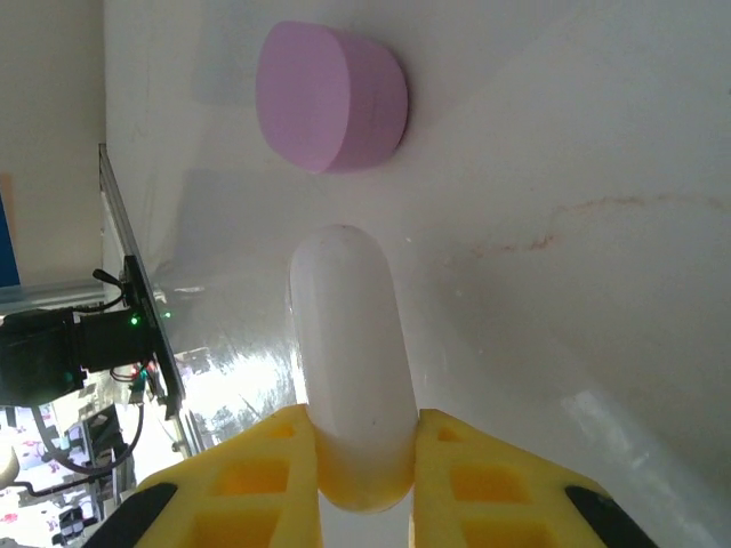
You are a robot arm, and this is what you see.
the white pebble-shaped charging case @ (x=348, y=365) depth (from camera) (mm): 80
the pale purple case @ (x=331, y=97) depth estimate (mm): 117
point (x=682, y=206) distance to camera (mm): 78
